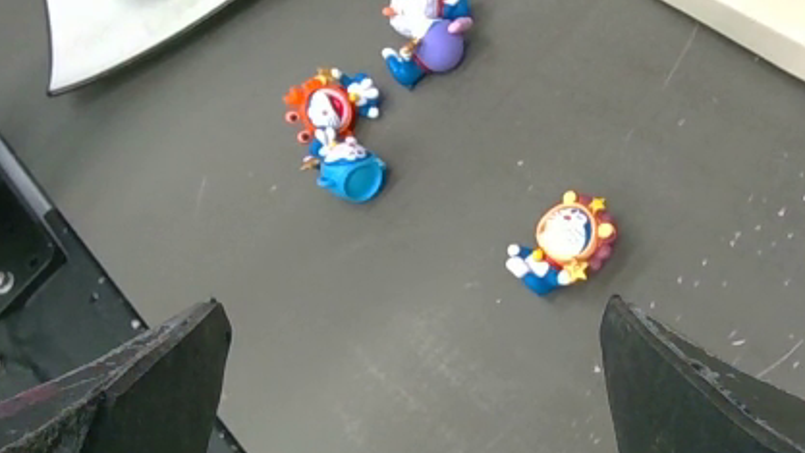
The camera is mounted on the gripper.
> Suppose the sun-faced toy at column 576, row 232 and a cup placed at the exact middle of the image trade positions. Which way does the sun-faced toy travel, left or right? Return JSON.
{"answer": "left"}
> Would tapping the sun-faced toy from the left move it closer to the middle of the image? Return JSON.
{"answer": "no"}
